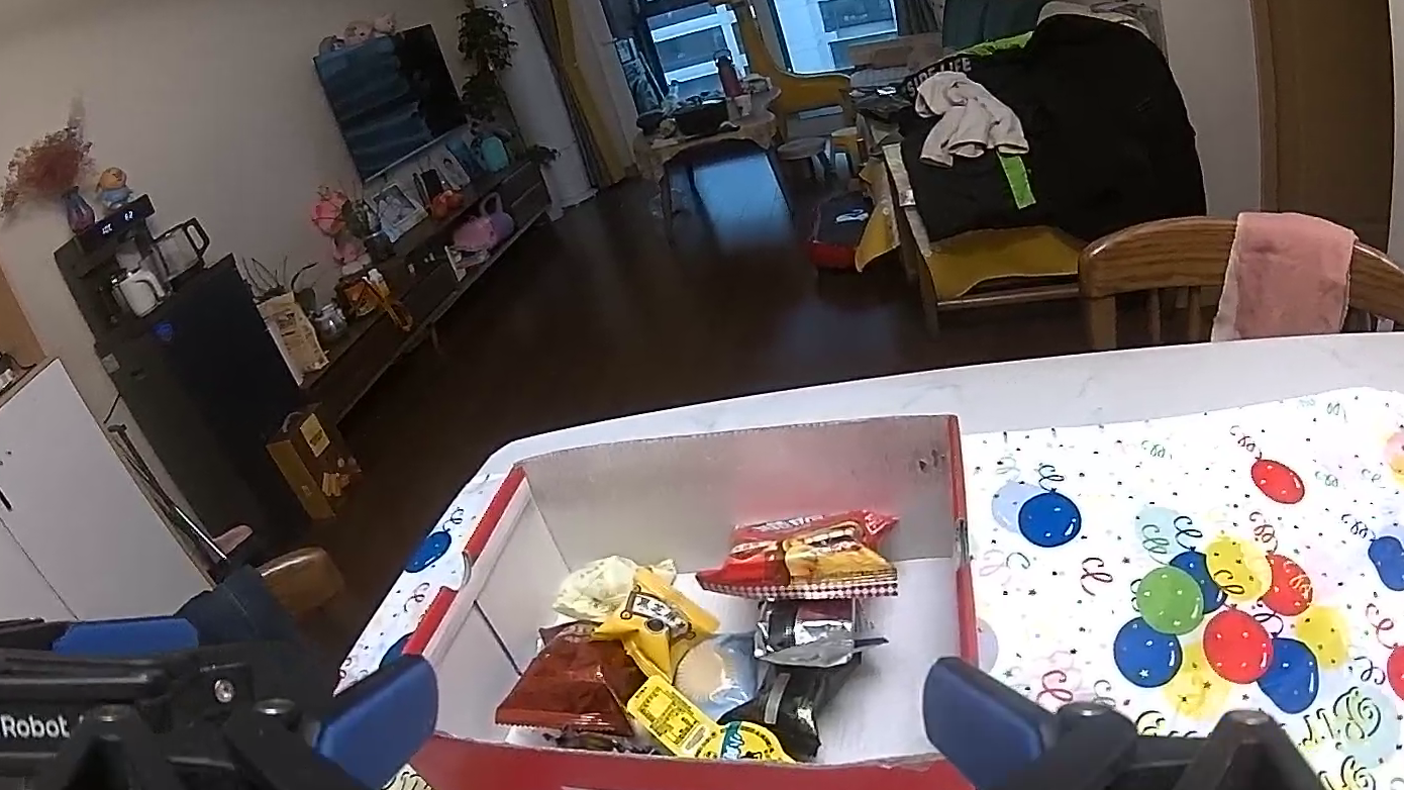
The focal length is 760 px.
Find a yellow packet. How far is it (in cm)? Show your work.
Pixel: (658, 622)
Edges: (622, 603), (688, 650)
Size in the image = sqrt((688 - 622)**2 + (650 - 603)**2) = 81 px
True size ~ 4.6 cm
Depth = focal length * true size / size in the image = 760 * 4.6 / 81 = 43.2 cm
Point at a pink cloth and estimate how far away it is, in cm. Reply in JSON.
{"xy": [1286, 281], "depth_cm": 61.1}
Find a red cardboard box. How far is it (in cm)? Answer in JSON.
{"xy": [652, 499], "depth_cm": 48.3}
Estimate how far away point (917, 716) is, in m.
0.37
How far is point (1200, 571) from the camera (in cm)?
37.5
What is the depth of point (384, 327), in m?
2.85
